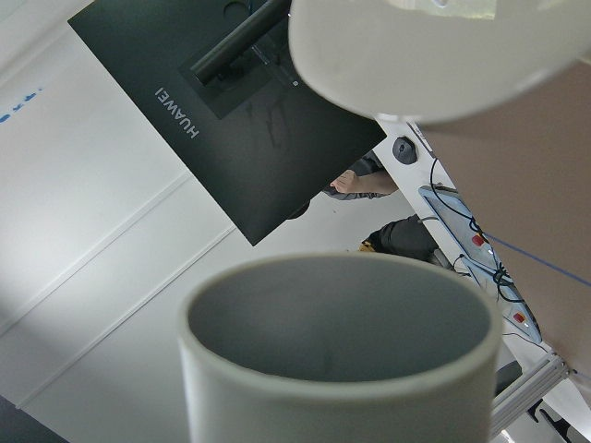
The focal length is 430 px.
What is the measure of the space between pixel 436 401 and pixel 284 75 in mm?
737

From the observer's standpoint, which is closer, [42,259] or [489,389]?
[489,389]

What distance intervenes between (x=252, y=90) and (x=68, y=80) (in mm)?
1957

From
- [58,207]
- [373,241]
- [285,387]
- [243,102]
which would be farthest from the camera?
[58,207]

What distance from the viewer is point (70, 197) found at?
2416mm

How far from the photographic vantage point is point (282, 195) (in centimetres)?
75.6

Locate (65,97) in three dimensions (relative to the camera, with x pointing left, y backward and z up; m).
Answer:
(1.239, -2.282, 0.658)

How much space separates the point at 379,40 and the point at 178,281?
2708 millimetres

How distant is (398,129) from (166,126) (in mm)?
618

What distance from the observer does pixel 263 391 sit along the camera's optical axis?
82 mm

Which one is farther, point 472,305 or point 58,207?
point 58,207

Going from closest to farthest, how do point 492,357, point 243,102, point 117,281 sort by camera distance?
point 492,357 → point 243,102 → point 117,281

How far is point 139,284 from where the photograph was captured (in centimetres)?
261.5

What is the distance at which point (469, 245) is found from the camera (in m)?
1.21

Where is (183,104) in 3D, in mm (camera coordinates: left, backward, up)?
(199, -751, 203)

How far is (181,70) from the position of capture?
2.474 feet

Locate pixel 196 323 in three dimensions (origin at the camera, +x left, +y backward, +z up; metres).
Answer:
(0.030, -0.126, -0.030)

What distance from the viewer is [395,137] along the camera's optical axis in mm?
1167

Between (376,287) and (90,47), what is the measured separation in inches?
31.86

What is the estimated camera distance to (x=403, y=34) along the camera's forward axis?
105 mm

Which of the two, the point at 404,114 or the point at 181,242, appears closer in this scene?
the point at 404,114

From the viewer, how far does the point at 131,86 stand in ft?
2.48

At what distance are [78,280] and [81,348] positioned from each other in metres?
0.45
